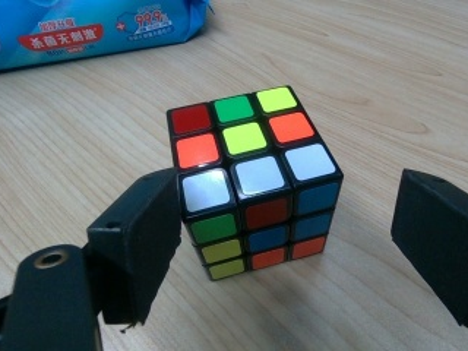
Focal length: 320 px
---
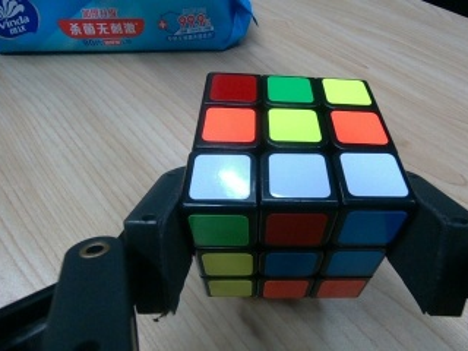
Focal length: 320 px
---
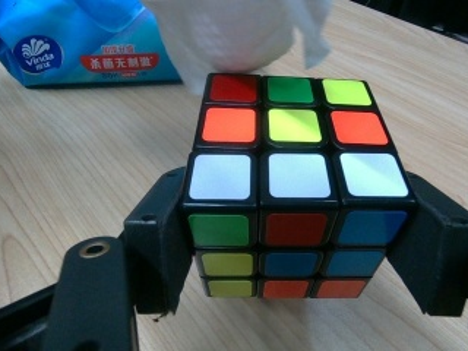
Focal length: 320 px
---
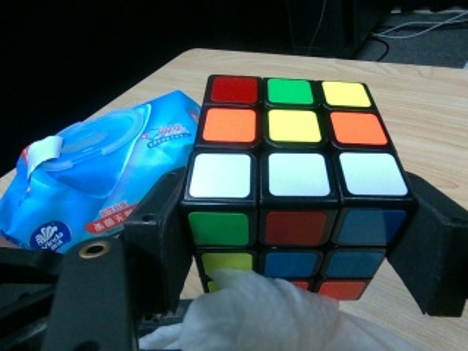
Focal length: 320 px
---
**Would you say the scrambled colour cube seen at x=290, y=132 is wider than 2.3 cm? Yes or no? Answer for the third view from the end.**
Yes.

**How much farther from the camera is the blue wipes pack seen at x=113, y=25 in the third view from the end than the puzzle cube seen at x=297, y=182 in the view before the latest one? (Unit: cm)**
15.9 cm.

